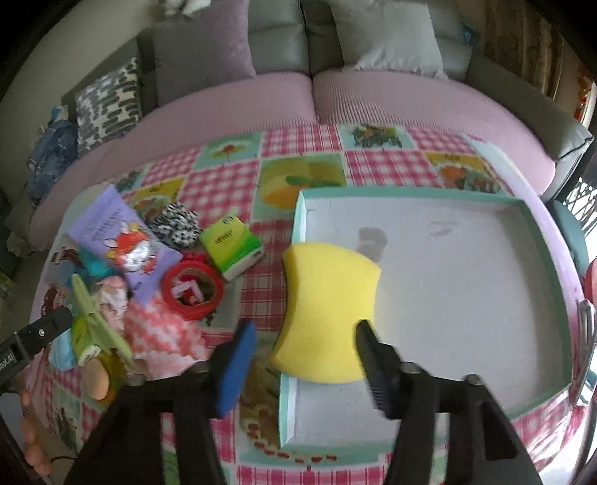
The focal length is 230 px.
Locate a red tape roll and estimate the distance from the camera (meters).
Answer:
[192,293], 0.201 meters

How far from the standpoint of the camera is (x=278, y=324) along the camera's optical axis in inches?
7.62

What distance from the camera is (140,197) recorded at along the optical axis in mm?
316

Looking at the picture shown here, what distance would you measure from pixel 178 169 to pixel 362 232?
32.8cm

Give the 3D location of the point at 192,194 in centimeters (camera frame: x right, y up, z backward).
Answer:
(-16.0, 10.0, -29.4)

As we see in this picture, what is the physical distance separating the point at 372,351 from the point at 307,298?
6.3 cm

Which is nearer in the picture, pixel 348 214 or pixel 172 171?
pixel 348 214

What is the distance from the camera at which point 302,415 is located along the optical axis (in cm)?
15.1

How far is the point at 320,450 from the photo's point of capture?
0.135 metres

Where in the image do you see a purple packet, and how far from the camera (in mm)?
(123, 246), 152 mm

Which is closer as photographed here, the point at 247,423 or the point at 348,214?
the point at 247,423

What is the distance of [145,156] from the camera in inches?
16.25

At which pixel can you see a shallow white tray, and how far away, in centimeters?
[466,284], 17.9 centimeters

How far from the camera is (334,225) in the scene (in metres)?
0.231

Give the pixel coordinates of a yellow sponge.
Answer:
(328, 310)

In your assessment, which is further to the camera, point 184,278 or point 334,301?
point 184,278

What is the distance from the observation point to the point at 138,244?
0.537 ft

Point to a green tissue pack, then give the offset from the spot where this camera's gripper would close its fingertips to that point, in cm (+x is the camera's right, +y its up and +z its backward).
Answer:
(231, 246), offset (-6.8, 5.2, -8.0)

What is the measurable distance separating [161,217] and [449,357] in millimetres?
338

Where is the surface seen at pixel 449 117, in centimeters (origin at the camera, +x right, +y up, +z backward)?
(33.5, 33.1, -36.3)

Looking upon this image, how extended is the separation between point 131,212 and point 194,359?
144mm

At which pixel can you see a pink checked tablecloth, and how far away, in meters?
[231, 187], 0.289 meters

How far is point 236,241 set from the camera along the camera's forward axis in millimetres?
212
